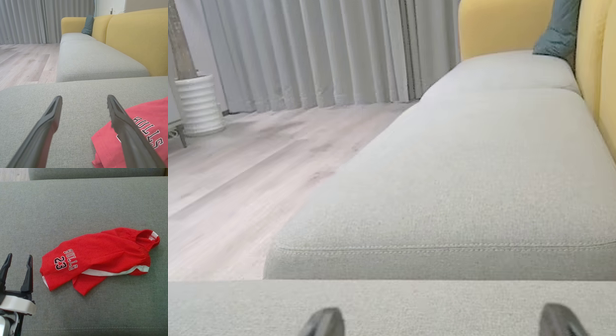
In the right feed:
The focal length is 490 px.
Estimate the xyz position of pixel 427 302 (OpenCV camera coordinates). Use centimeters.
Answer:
(3.2, 12.3, 43.5)

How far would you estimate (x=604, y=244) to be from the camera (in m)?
0.605

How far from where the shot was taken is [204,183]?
2426mm

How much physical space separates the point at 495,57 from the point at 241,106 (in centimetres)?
253.8

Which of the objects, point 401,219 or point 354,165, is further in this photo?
point 354,165

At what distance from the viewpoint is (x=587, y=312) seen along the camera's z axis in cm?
38.0

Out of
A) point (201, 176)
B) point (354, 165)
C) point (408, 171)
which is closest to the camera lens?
point (408, 171)

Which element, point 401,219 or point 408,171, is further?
point 408,171

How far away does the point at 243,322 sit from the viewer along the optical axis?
44.4cm

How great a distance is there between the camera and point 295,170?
2.437 metres

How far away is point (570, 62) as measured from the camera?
231.8 centimetres

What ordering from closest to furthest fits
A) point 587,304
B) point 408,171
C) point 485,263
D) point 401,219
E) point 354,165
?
point 587,304, point 485,263, point 401,219, point 408,171, point 354,165

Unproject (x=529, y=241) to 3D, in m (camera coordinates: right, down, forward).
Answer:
(0.179, 0.094, 0.622)

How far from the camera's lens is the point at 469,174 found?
0.804 metres

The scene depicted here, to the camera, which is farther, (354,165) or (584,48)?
(584,48)

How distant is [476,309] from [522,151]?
1.801 feet

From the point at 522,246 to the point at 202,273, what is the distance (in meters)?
1.127

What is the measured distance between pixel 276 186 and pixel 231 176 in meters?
0.372

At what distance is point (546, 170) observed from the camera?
0.804m

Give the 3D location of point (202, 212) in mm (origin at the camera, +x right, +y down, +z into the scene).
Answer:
(-754, 185, 2014)

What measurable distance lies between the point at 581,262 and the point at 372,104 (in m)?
3.486

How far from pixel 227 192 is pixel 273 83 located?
2.179m

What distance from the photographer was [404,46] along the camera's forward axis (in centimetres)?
385.9
